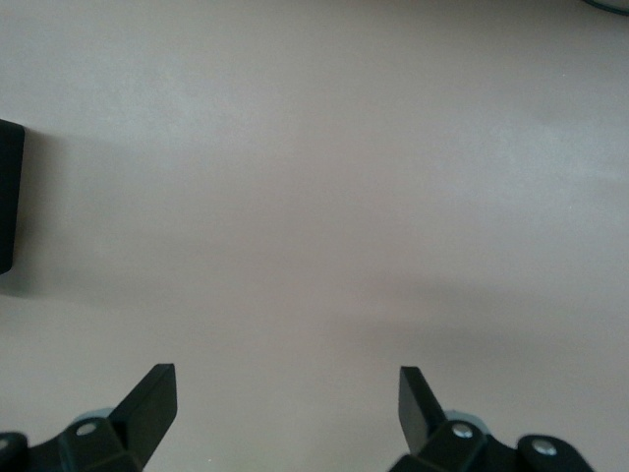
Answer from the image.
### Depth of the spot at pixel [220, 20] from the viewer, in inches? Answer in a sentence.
Relative to the camera, the spot at pixel [220, 20] sits at a depth of 20.8 in.

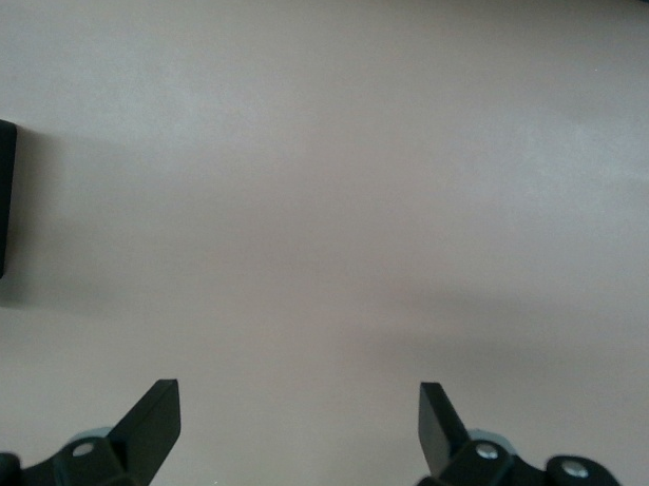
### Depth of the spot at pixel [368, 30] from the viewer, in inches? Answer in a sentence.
Relative to the camera, the spot at pixel [368, 30] sits at a depth of 20.9 in.

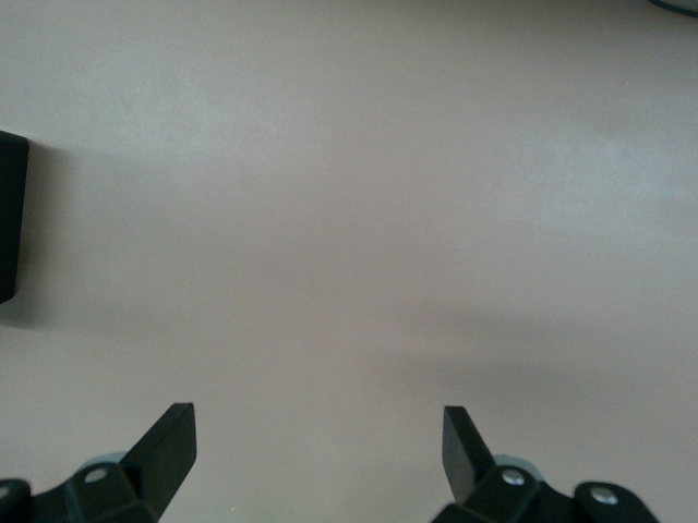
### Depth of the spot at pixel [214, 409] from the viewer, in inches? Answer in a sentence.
Relative to the camera, the spot at pixel [214, 409] sits at a depth of 23.6 in.

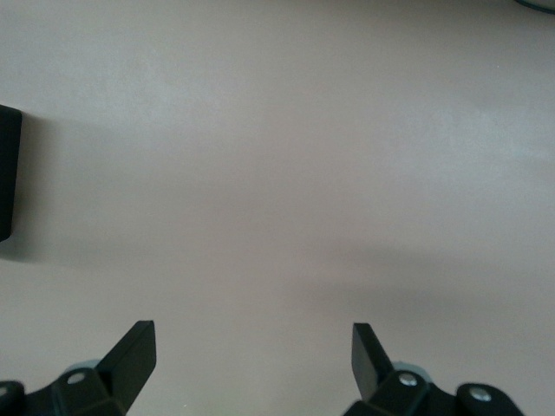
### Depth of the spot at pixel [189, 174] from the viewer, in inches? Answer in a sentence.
Relative to the camera, the spot at pixel [189, 174] sits at a depth of 22.1 in.

